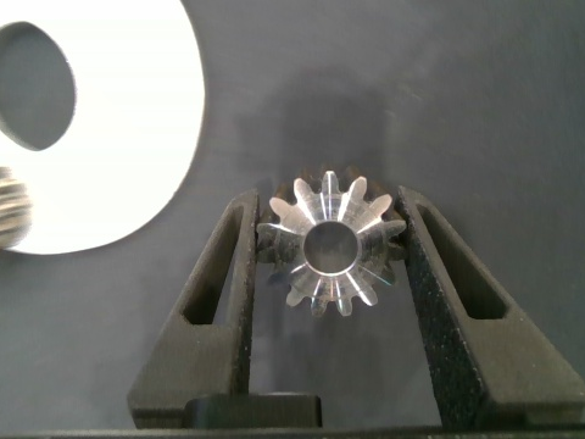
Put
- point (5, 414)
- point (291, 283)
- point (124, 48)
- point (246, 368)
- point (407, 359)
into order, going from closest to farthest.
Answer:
point (246, 368) < point (291, 283) < point (124, 48) < point (407, 359) < point (5, 414)

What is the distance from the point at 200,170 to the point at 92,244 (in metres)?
0.058

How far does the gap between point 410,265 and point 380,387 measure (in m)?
0.108

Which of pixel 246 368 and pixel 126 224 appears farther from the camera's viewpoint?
pixel 126 224

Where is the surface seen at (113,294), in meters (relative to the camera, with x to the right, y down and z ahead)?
(-0.083, 0.035, 0.184)

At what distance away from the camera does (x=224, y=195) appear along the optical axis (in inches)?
6.67

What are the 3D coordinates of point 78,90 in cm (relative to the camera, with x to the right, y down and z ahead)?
(-8.5, -5.1, 15.7)

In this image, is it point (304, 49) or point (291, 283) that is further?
point (304, 49)

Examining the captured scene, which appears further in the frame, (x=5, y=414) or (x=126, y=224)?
(x=5, y=414)

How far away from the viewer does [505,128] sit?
156 mm

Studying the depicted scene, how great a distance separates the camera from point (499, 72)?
0.499ft

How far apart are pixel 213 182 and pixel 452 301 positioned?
0.115 metres

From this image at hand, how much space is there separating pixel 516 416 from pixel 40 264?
0.637 ft

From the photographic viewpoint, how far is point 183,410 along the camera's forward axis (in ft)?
0.204

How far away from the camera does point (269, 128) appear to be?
0.531ft

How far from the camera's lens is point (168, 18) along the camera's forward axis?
0.485 feet

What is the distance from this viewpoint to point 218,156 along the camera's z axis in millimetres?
166

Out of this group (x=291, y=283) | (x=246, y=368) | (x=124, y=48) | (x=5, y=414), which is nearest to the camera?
(x=246, y=368)

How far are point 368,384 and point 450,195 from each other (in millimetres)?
96

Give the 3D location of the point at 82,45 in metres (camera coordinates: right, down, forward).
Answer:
(-0.081, -0.067, 0.152)

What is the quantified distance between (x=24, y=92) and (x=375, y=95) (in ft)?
0.471

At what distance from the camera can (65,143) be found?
16.2 cm

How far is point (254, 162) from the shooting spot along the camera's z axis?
0.165 meters
